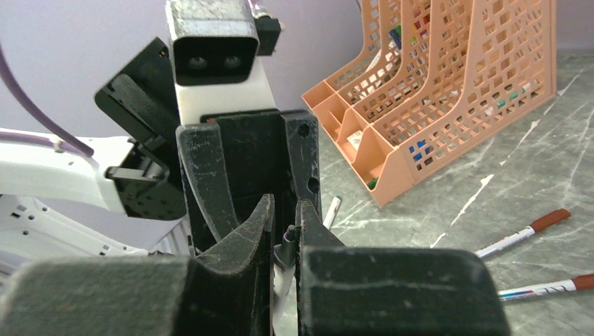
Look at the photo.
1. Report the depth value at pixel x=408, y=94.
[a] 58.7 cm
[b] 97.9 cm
[a]
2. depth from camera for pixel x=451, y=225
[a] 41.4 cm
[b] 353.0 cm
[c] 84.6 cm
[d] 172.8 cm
[a]
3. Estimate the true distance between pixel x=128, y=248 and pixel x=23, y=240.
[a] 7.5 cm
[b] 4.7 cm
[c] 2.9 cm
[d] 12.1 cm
[d]
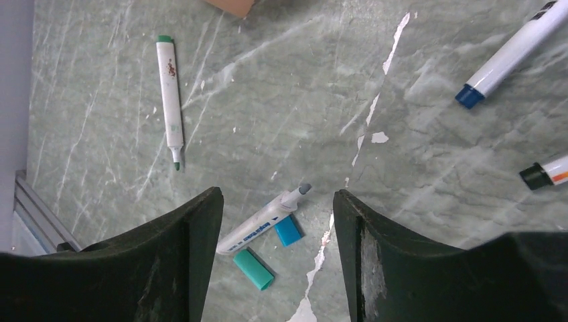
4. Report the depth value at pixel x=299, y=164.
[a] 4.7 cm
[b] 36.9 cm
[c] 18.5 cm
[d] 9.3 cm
[c]
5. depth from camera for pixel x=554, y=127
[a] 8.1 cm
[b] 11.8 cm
[b]
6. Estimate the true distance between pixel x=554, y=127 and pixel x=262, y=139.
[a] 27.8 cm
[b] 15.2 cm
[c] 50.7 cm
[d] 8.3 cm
[b]
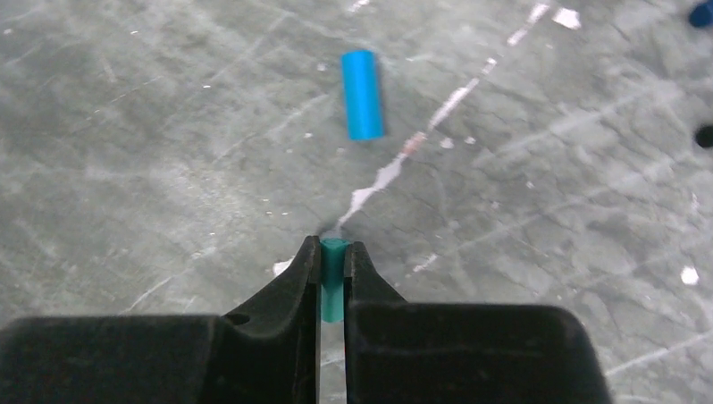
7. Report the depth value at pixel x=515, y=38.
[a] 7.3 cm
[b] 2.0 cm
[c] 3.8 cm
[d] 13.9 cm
[d]
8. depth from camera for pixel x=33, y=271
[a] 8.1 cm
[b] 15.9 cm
[b]
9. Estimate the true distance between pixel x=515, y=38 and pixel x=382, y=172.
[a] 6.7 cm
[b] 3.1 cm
[a]
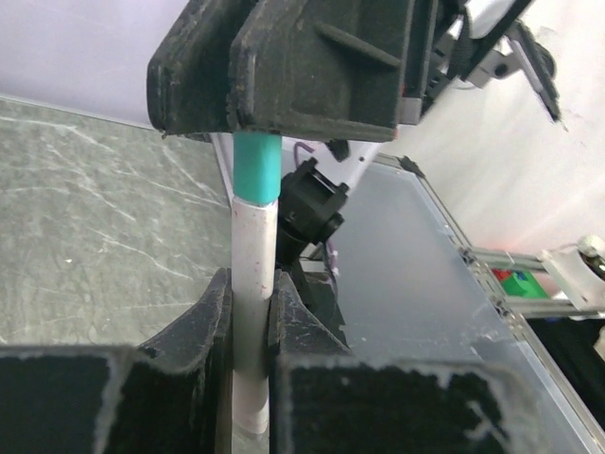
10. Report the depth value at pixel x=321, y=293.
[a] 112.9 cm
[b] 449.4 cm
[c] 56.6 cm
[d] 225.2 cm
[c]
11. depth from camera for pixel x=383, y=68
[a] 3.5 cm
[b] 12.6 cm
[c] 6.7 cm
[b]
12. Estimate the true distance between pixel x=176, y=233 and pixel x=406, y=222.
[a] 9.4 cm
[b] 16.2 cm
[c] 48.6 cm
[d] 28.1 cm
[c]
